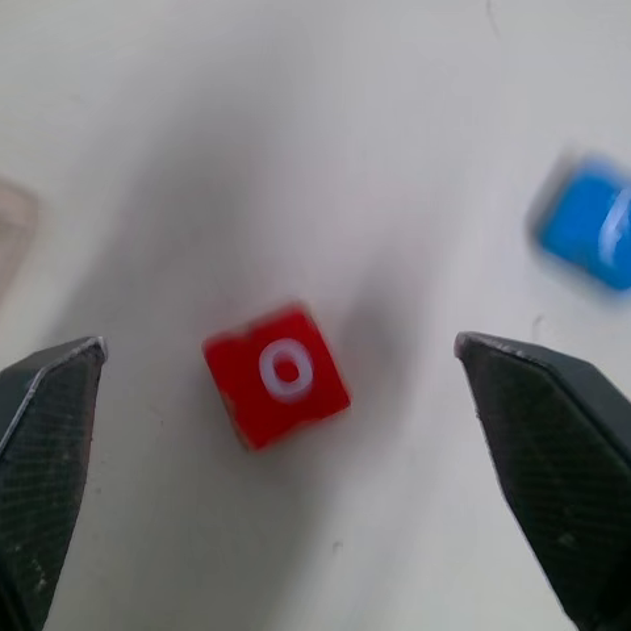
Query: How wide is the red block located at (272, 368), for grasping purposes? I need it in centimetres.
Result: 2.9
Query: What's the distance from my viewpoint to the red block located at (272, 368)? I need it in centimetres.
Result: 13.1
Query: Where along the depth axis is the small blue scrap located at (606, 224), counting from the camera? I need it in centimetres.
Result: 14.8
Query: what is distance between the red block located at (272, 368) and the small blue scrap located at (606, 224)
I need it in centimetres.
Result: 10.7
